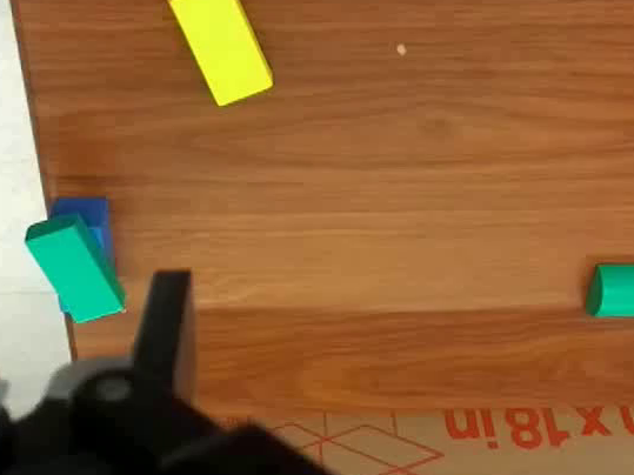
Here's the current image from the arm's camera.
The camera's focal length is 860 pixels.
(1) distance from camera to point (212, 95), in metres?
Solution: It's 0.441 m away.
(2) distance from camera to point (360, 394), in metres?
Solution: It's 0.587 m away.
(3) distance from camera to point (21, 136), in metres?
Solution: It's 1.302 m away.
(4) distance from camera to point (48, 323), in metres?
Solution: It's 1.548 m away.
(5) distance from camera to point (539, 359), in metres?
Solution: It's 0.576 m away.
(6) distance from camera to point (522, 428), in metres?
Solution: It's 0.601 m away.
